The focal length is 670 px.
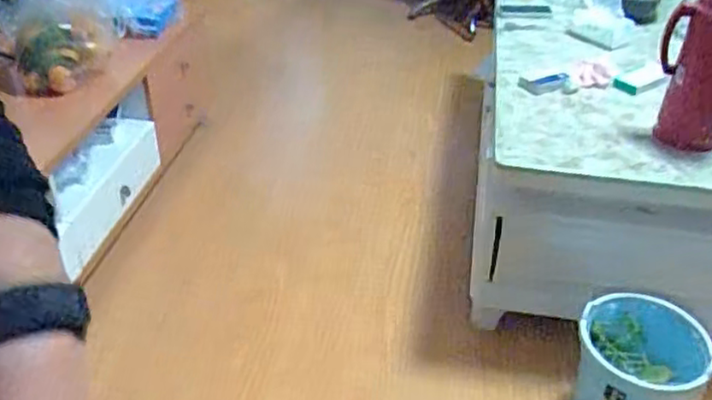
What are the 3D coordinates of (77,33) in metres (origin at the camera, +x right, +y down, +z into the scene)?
(-0.653, -0.390, 1.574)

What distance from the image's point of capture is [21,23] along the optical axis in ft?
5.57

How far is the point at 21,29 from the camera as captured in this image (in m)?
1.69

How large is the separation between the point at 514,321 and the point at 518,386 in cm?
15.4

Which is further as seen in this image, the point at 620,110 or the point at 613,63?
the point at 613,63

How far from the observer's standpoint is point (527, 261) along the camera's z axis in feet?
4.90

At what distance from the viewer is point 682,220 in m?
1.36

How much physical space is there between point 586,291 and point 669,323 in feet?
0.80

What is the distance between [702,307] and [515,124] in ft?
1.87

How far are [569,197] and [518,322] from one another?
1.065 feet

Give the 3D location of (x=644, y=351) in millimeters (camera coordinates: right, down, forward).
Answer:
(553, 291, 1292)

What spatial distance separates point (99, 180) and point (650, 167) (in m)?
1.36

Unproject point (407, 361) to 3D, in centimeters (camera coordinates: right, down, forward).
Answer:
(11.4, 35.7, 150.1)

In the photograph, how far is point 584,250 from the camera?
1453 mm

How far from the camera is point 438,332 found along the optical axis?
60.44 inches

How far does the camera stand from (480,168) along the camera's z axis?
4.754 ft

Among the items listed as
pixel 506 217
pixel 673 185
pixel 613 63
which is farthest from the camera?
pixel 613 63

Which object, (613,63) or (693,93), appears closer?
(693,93)

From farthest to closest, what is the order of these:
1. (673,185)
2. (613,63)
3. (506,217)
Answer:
(613,63) → (506,217) → (673,185)

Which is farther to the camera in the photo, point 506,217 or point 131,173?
point 131,173

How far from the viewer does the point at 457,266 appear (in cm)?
162.1

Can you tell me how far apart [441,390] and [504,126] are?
1.895ft

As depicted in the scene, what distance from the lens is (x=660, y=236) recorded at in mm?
1393
